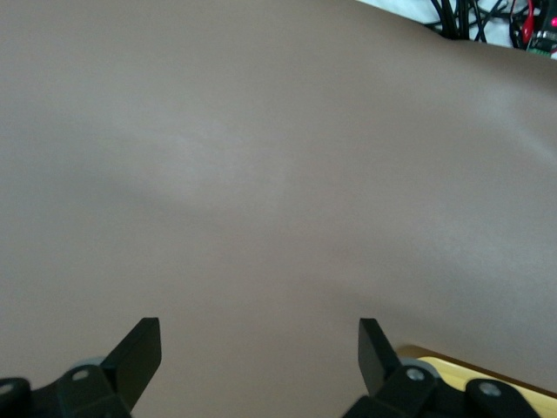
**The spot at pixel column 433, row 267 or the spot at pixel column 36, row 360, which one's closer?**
The spot at pixel column 433, row 267.

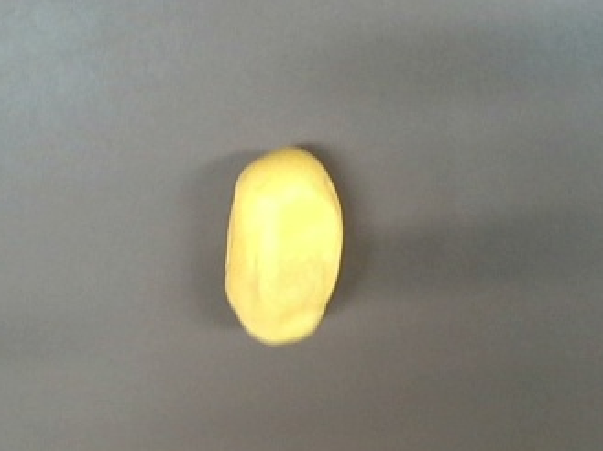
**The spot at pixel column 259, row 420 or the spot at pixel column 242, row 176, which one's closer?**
The spot at pixel column 242, row 176.

